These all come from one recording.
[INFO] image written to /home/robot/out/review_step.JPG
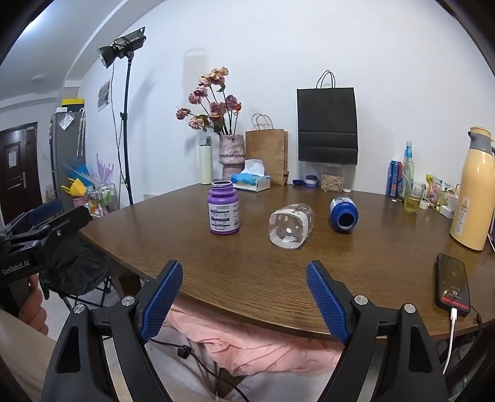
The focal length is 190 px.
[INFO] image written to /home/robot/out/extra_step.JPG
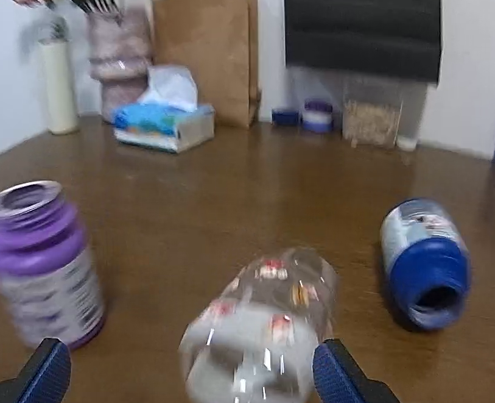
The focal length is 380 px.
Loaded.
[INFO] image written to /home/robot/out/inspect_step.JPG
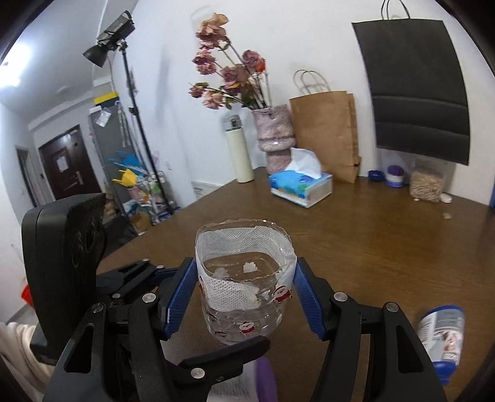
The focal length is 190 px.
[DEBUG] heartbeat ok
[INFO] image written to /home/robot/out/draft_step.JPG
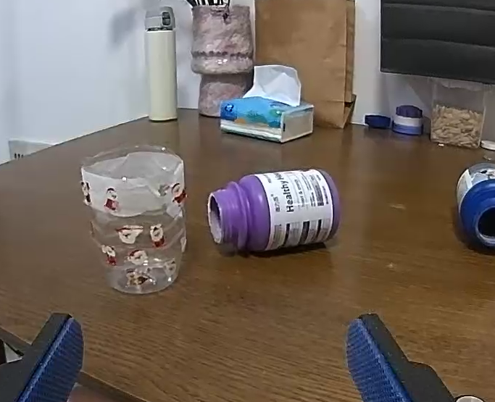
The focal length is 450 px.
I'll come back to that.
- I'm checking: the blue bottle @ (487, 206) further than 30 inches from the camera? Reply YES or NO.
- NO.
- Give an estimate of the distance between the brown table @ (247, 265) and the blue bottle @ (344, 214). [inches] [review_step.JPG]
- Approximately 9 inches.
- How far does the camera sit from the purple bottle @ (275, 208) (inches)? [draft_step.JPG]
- 13 inches or so.
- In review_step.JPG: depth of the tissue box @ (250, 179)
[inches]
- It's roughly 29 inches from the lens.
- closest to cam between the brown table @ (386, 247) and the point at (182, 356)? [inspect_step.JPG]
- The point at (182, 356) is in front.
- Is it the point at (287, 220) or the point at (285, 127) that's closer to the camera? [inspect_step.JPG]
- The point at (287, 220) is nearer the lens.
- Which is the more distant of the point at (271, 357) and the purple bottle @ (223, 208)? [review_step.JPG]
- The purple bottle @ (223, 208), I'd say.
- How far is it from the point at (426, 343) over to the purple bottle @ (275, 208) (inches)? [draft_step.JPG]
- ~6 inches
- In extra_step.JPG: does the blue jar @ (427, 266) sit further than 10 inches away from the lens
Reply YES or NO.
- NO.
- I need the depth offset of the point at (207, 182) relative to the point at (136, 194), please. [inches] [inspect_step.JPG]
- I'd say -36 inches.
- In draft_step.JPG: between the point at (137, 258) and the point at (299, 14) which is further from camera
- The point at (299, 14) is further away.
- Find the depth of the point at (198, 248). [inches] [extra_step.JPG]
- Approximately 13 inches.
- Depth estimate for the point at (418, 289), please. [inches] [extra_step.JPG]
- Approximately 8 inches.
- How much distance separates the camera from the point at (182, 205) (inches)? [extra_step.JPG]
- I'd estimate 16 inches.
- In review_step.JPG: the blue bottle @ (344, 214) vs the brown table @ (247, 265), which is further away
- I'd go with the blue bottle.
